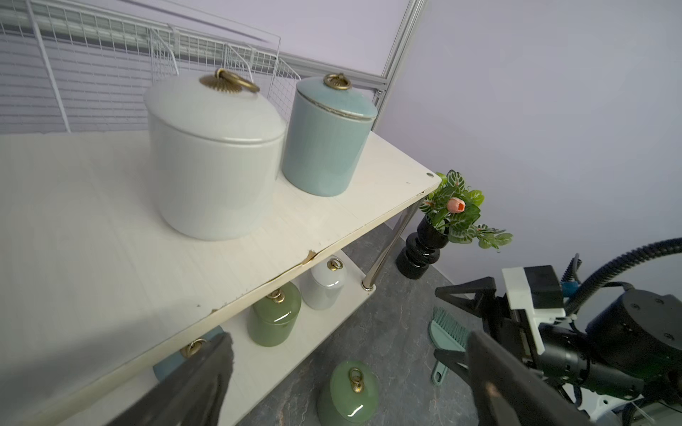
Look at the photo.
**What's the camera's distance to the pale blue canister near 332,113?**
The image puts the pale blue canister near 332,113 at a depth of 20 centimeters.

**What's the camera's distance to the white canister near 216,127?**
The image puts the white canister near 216,127 at a depth of 12 centimeters.

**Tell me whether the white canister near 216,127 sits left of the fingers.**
Yep.

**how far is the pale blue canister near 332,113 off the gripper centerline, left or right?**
Compared with the fingertips, the pale blue canister near 332,113 sits off to the side by 1 centimeter to the left.

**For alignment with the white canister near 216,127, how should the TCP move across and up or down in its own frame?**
The in-plane displacement from the gripper axis to the white canister near 216,127 amounts to 6 centimeters to the left and 7 centimeters up.

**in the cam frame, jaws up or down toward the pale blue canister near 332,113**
To point right at the pale blue canister near 332,113, the image-frame shift for the gripper is up.

